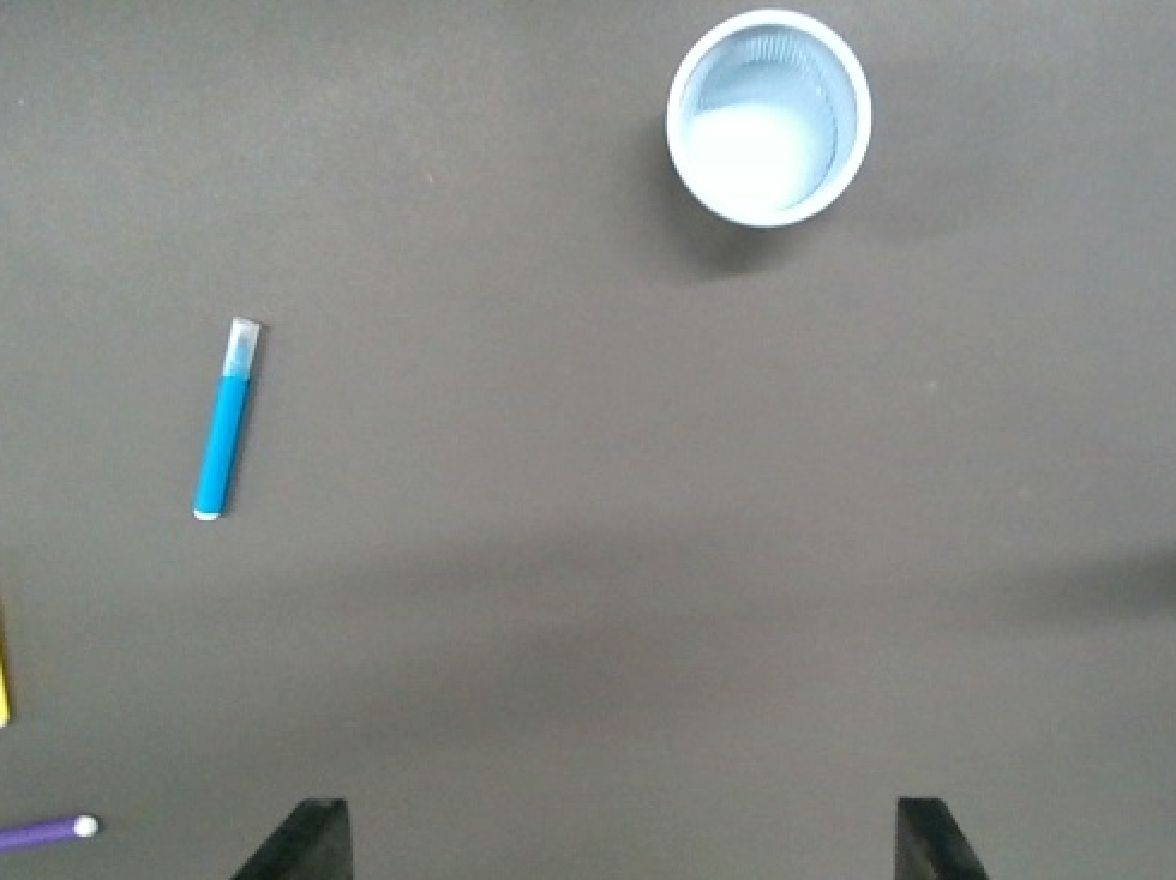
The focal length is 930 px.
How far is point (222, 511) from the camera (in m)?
0.599
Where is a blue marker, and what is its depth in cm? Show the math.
Position in the image: (246, 332)
Edge pixels: (207, 518), (246, 320)
Size in the image = √((246 - 207)² + (518 - 320)²) = 202 px
Real size ≈ 13.0 cm
Distance from the camera = focal length · real size / size in the image = 930 · 13.0 / 202 = 59.9 cm
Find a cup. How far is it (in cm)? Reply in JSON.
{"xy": [769, 111], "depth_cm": 49.0}
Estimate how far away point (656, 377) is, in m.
0.550
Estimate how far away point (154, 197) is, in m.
0.541
